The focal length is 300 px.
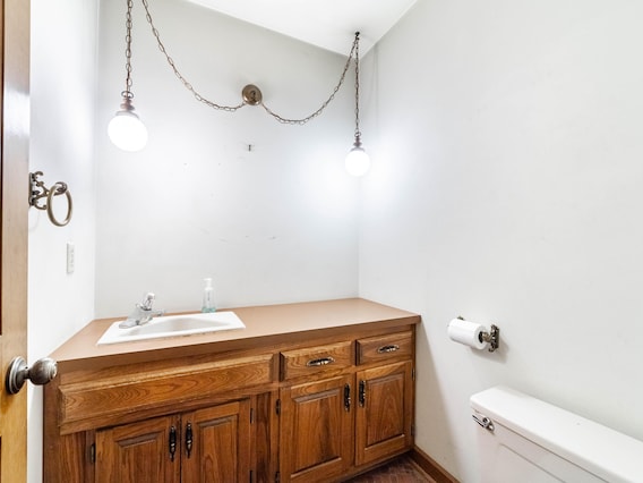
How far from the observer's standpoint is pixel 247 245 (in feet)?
6.17

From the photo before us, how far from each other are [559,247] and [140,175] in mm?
1977

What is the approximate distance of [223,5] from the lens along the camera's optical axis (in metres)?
1.74

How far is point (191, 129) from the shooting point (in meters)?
1.72

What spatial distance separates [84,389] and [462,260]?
65.4 inches

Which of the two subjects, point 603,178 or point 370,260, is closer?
point 603,178

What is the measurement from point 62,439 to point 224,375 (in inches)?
22.0

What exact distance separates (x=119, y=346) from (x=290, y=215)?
1223mm

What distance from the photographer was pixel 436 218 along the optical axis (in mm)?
1628

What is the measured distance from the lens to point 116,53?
154 centimetres

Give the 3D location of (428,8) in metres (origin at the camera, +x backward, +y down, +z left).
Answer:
(-1.68, -1.30, -0.59)

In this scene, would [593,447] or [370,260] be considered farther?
[370,260]

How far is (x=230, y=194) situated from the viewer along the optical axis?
6.00 feet

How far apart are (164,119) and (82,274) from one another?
94 cm

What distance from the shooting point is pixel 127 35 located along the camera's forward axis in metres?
1.56

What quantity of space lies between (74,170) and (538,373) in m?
2.08

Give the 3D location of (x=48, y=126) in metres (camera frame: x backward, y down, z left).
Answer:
(-1.00, -0.41, 0.97)

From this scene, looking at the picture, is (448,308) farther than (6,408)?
Yes

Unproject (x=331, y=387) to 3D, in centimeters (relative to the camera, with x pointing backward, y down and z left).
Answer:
(-147, 72, -4)

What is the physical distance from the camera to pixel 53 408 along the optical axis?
97cm

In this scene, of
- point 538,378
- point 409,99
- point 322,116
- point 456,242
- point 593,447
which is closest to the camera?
point 593,447

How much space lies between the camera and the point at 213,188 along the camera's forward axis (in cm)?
178

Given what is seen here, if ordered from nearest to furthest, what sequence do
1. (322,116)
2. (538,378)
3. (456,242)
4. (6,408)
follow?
(6,408) → (538,378) → (456,242) → (322,116)
